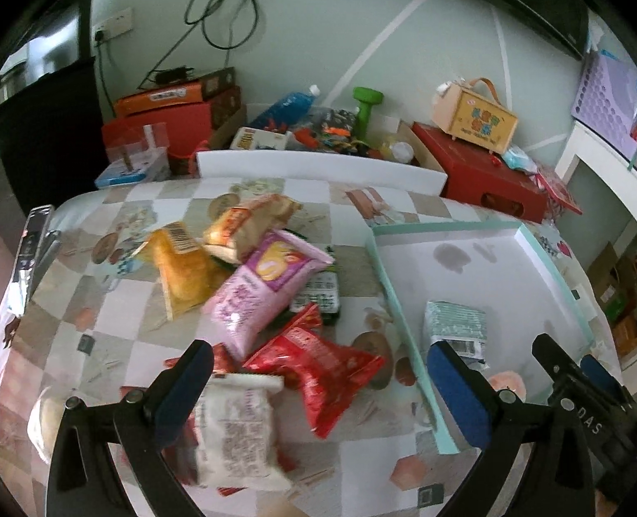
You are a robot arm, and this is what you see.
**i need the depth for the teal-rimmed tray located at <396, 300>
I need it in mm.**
206 millimeters

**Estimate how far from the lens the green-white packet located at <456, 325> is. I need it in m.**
0.192 meters

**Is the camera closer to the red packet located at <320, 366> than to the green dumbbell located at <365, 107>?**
Yes

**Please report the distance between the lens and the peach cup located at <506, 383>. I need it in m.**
0.152 meters

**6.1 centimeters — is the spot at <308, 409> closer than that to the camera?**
No

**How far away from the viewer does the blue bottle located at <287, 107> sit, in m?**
0.497 meters

